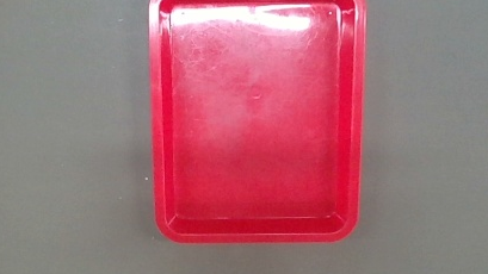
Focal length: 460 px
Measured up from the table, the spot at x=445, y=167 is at 0.0 centimetres.
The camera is 60.4 centimetres above the table.
